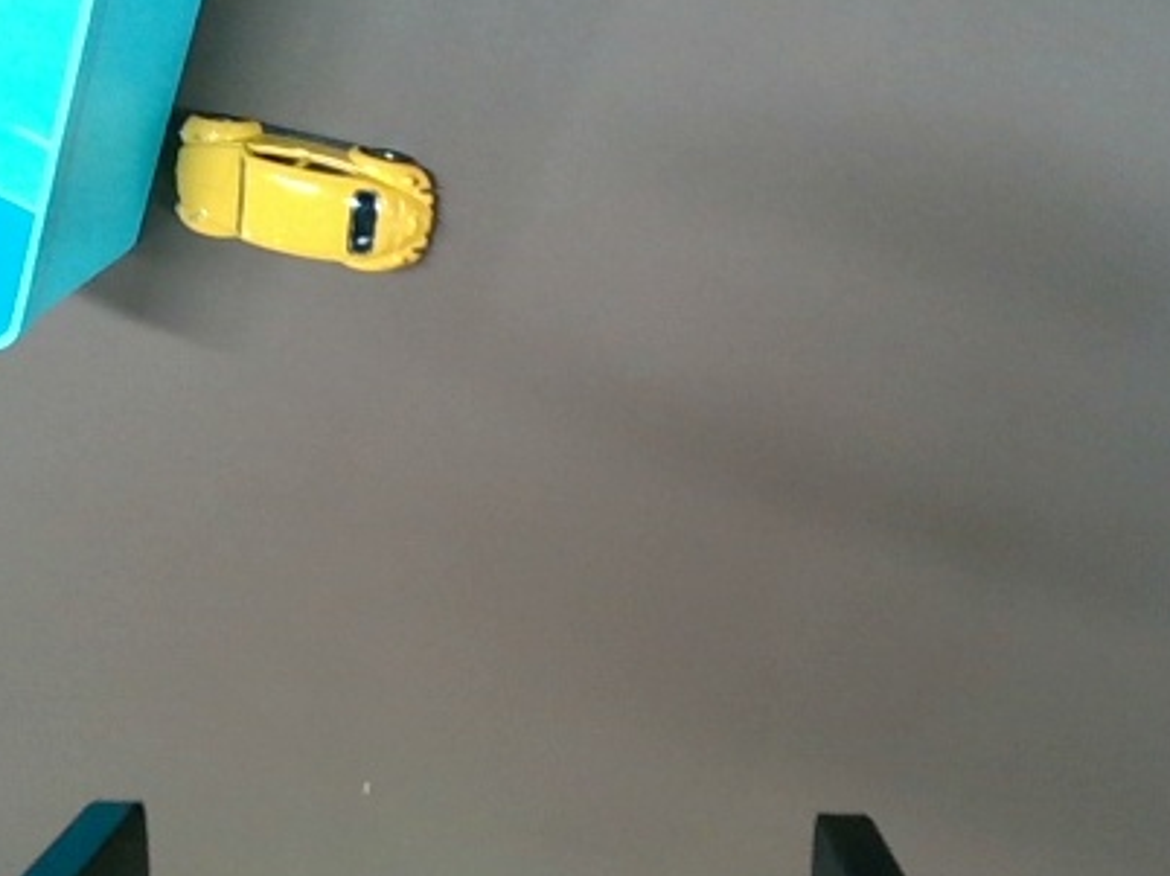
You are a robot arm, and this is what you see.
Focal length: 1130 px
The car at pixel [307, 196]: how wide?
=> About 4.7 centimeters across.
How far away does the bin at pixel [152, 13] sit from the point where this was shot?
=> Around 40.2 centimeters.
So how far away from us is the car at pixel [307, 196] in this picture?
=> I'd estimate 43.4 centimeters.
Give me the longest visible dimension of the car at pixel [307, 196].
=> Around 10.7 centimeters long.
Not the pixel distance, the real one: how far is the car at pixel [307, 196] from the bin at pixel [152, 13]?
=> About 8.3 centimeters.
